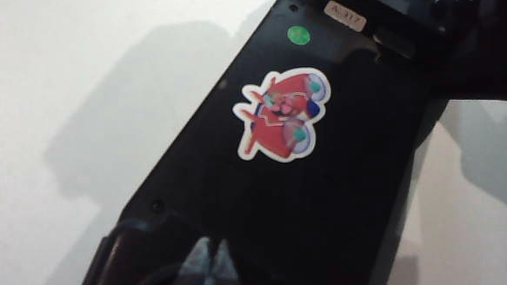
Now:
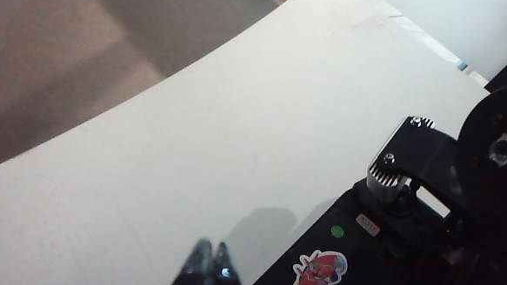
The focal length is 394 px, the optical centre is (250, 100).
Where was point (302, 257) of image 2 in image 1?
[247, 90]
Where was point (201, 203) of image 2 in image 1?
[18, 42]
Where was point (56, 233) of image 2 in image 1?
out of view
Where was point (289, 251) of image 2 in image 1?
[220, 84]
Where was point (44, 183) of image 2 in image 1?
out of view
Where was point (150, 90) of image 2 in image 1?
out of view
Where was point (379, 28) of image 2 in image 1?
out of view
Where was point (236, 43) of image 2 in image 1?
out of view
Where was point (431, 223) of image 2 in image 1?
out of view
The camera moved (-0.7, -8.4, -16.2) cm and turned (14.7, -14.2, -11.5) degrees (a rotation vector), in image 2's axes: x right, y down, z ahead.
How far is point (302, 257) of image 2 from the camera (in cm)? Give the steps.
Same point in image 1: (247, 90)
Lens distortion: small
Without the rotation = (247, 90) rotated by (-14.7, 14.2, 11.5) degrees = (339, 204)
Shift in y = 204 - 257 = -53 px
Pixels from centre = 204 - 100 = 104 px
Depth = (focal length * move down - pixels from centre * move ahead) / shift = (394 * (-8.4) - 104 * (-16.2)) / (-53) = (-3309.6 - (-1684.8)) / (-53) = -1624.8 / (-53) = 30.7 cm
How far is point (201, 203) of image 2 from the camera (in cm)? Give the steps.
Same point in image 1: (18, 42)
Lens distortion: small
Without the rotation = (18, 42) rotated by (-14.7, 14.2, 11.5) degrees = (142, 113)
Shift in y = 113 - 203 = -90 px
Pixels from centre = 113 - 100 = 13 px
Depth = (focal length * move down - pixels from centre * move ahead) / shift = (394 * (-8.4) - 13 * (-16.2)) / (-90) = (-3309.6 - (-210.6)) / (-90) = -3099 / (-90) = 34.4 cm
